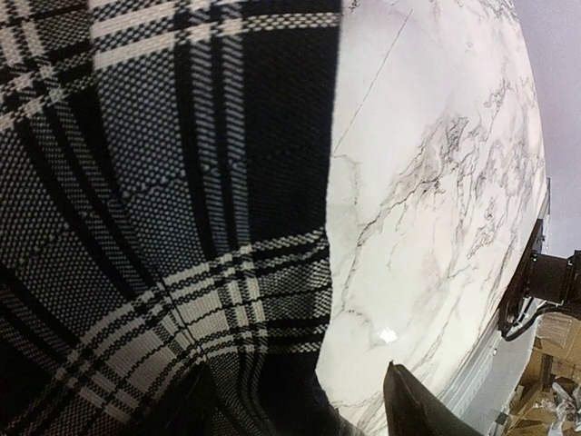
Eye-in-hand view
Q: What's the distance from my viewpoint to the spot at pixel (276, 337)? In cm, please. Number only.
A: 10.3
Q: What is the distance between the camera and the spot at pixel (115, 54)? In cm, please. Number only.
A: 6.0
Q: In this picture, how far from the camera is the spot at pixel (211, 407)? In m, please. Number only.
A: 0.089
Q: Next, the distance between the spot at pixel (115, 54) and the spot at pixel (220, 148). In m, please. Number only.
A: 0.039
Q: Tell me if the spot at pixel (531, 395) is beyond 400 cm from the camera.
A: no
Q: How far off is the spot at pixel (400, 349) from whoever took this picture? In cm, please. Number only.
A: 16.7
